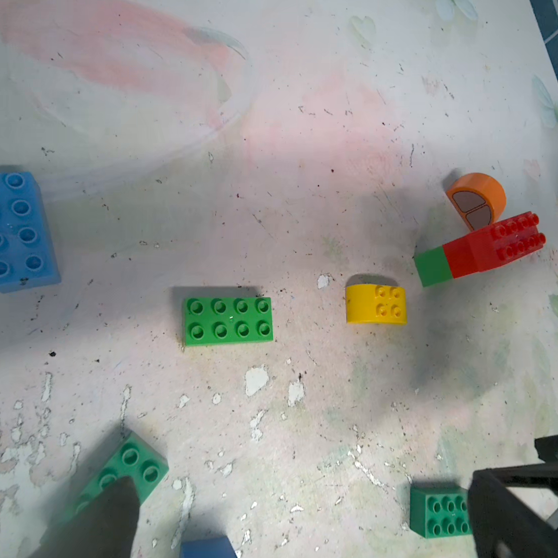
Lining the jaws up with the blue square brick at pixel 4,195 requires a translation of 178mm to the left and 44mm up.
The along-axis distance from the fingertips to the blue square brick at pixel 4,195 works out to 141mm.
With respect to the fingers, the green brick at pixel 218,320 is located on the left.
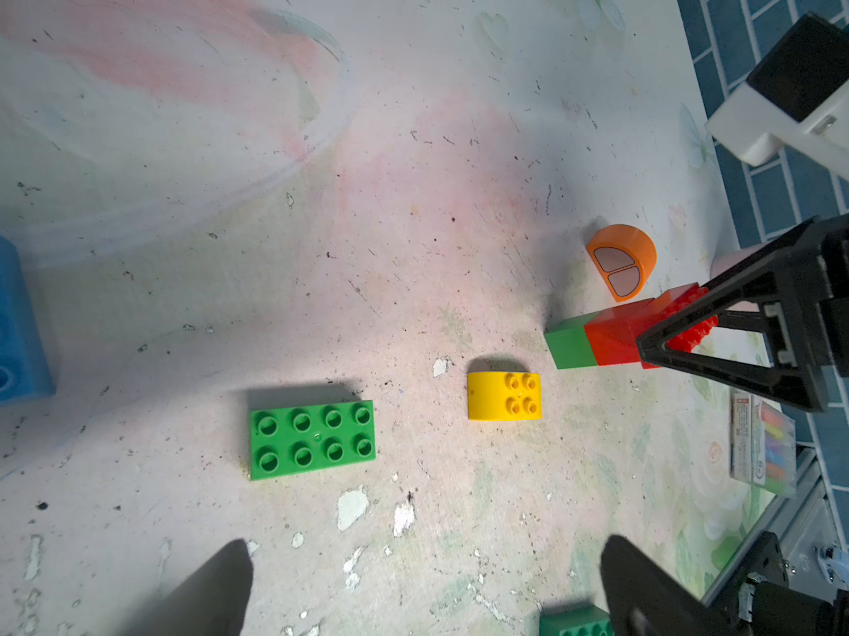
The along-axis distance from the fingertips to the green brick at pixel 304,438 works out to 80mm.
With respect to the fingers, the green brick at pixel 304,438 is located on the left.
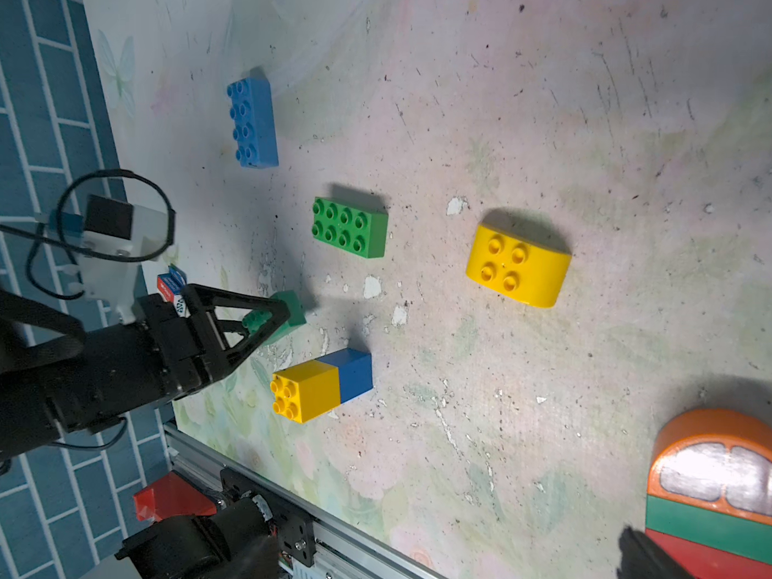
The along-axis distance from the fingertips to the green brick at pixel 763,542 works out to 54mm.
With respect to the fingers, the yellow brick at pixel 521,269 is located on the right.
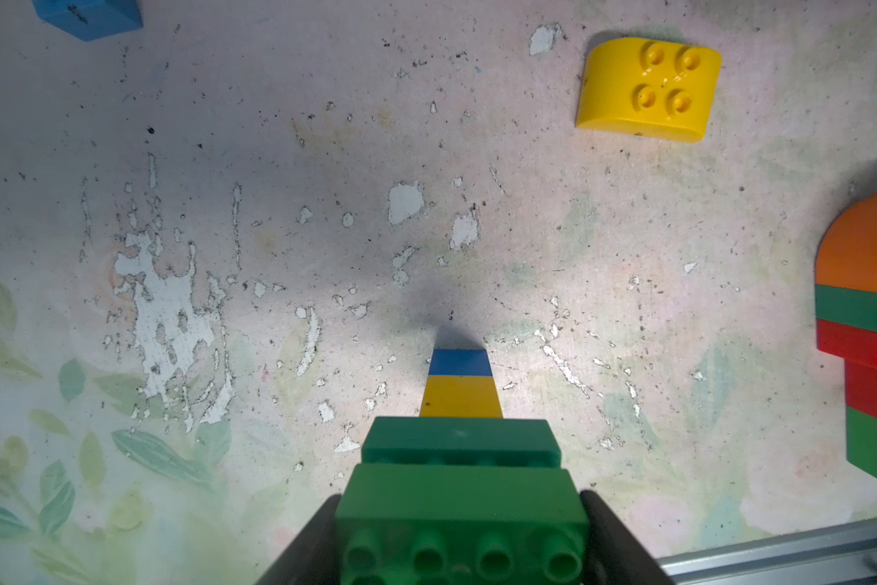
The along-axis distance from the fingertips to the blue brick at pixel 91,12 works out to 128mm.
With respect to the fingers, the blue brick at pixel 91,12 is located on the left.
